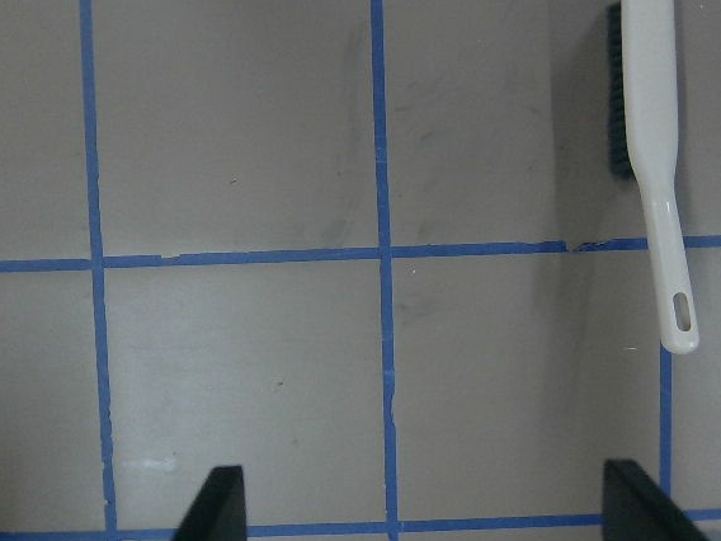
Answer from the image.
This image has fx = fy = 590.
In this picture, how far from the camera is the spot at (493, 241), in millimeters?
494 mm
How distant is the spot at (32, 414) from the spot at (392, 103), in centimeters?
40.9 cm
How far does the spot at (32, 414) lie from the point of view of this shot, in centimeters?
51.9 cm
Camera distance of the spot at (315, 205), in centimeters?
49.7 cm
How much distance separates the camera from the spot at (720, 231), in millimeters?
486 mm
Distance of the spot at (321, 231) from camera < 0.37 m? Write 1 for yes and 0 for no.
0
